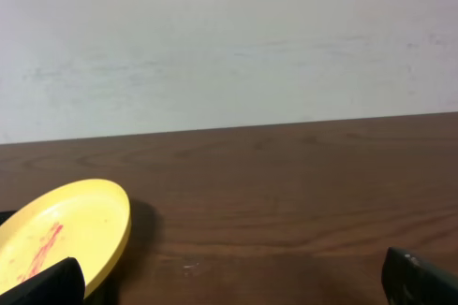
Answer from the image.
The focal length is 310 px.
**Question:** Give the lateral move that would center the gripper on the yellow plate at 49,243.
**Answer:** I'd say 20.0cm left.

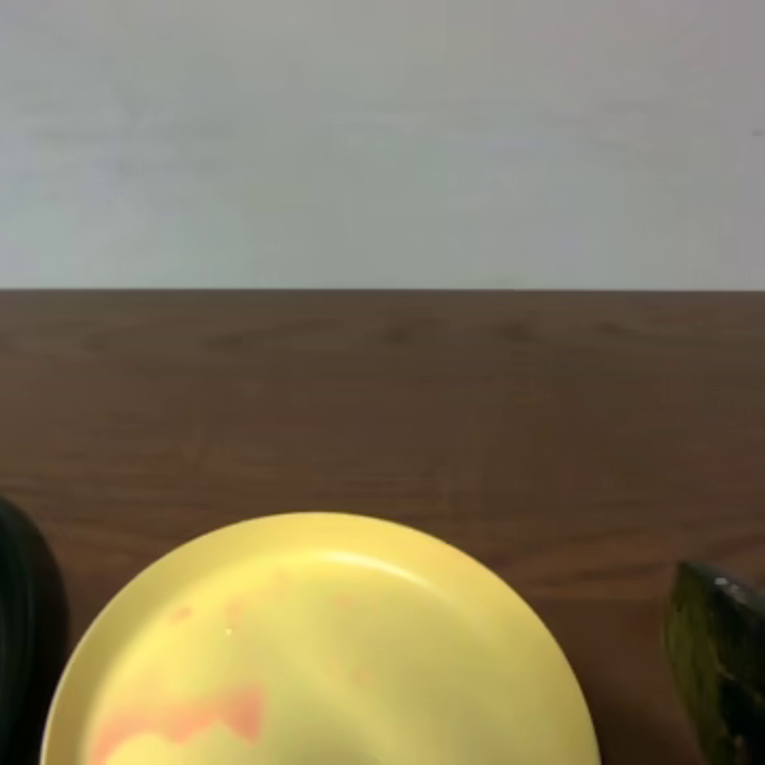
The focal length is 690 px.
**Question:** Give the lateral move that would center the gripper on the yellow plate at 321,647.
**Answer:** I'd say 0.7cm right.

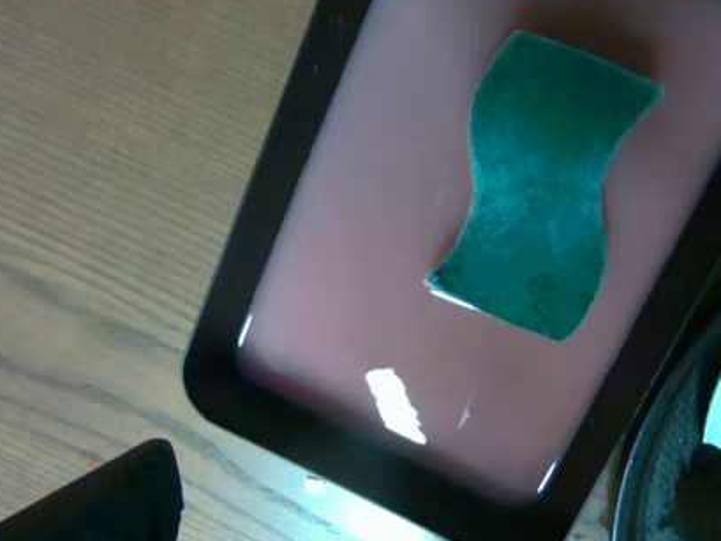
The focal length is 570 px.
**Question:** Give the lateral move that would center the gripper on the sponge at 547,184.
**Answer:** I'd say 4.9cm right.

